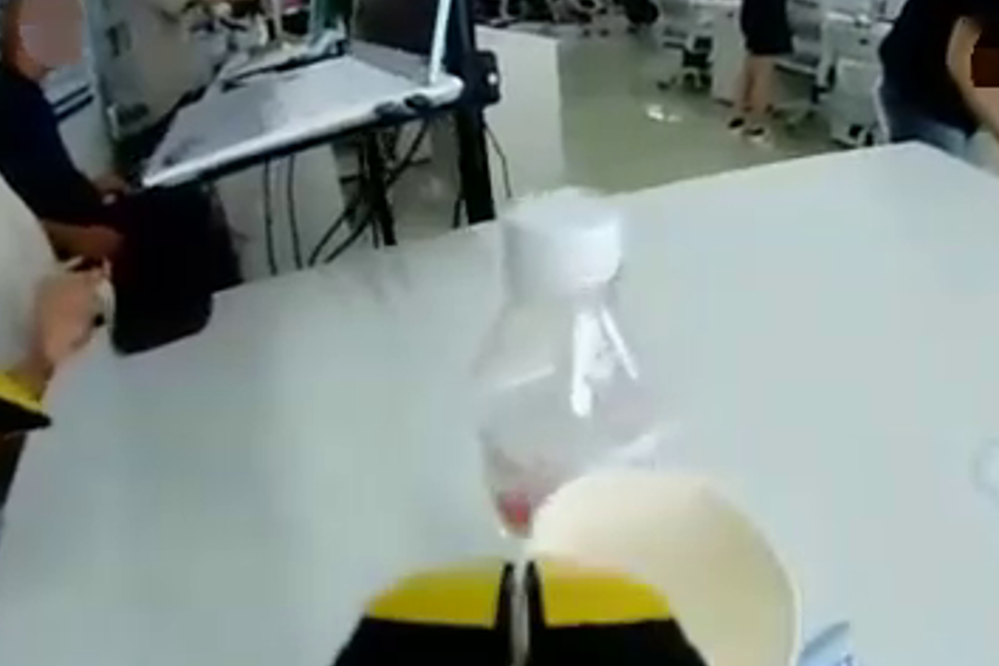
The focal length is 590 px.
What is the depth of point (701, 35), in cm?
401.6
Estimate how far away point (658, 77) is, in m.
4.637
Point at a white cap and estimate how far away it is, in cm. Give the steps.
Pixel: (565, 241)
Edges: (506, 242), (622, 242)
Span in the image = 622 - 506 = 116 px
Real span ≈ 3.0 cm
Distance from the camera = focal length · real span / span in the image = 590 · 3.0 / 116 = 15.3 cm
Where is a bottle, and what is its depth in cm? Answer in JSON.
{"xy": [565, 410], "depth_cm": 16.5}
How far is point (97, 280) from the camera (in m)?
0.464
